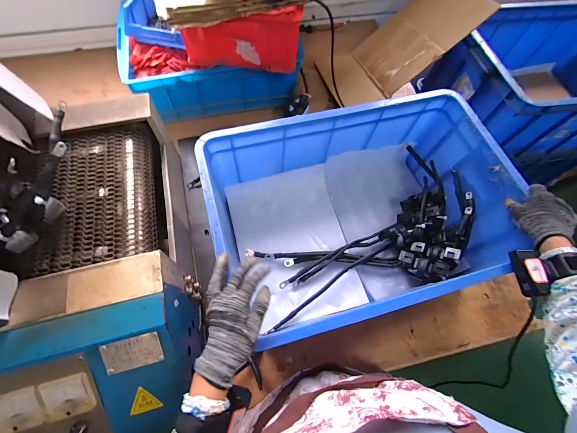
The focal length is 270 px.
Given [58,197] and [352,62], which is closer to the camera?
[58,197]

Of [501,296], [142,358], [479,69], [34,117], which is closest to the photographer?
[142,358]

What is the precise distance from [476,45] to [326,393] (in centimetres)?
93.9

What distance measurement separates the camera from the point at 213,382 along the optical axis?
0.32 m

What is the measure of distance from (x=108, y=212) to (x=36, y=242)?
0.410 feet

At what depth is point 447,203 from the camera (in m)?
0.68

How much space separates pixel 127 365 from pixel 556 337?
2.013 feet

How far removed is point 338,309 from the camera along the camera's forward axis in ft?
2.07

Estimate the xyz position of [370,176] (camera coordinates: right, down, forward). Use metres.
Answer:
(0.235, -0.116, 0.774)

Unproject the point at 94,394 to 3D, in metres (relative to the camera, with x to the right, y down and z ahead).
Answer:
(-0.290, 0.266, 0.387)

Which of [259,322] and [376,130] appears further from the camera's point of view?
[376,130]

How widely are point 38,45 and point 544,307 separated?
1531 mm

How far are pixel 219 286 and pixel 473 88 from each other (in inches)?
36.68

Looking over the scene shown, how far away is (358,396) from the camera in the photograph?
0.925ft

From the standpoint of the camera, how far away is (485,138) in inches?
23.24

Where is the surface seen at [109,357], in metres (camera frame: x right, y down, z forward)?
(-0.268, 0.211, 0.388)

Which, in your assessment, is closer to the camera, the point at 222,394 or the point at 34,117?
the point at 222,394

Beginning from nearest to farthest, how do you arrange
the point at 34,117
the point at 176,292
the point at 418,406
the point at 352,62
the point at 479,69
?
the point at 418,406, the point at 176,292, the point at 34,117, the point at 479,69, the point at 352,62

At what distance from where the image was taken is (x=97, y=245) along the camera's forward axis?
471mm

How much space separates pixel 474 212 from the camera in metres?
0.65

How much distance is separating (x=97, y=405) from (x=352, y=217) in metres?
0.65

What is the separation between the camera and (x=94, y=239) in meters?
0.48

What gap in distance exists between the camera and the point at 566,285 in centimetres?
39.9
